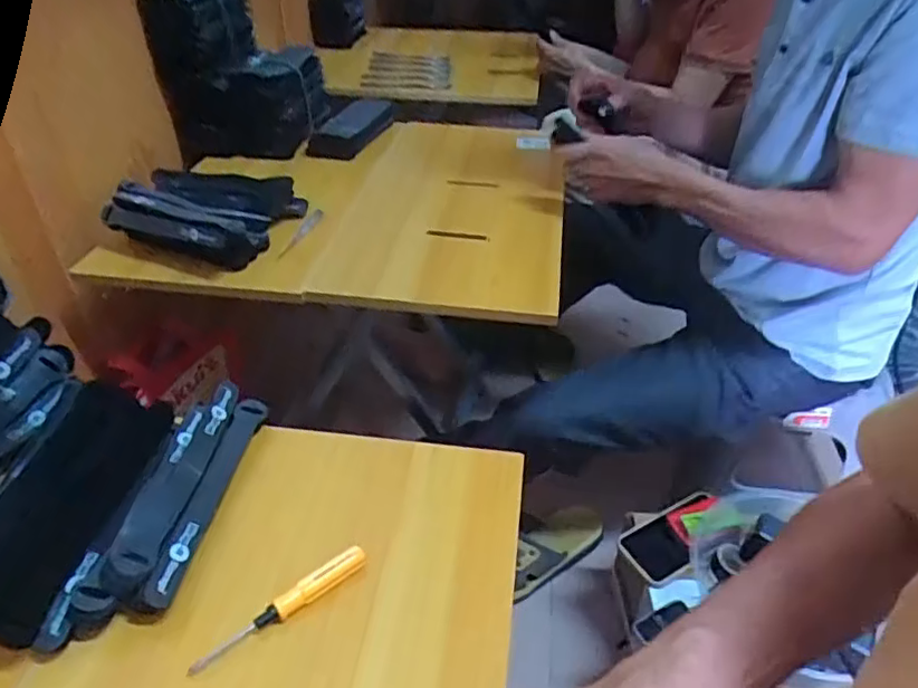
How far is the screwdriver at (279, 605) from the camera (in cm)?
42.9
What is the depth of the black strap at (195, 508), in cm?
49.9
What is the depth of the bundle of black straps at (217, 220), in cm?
82.6
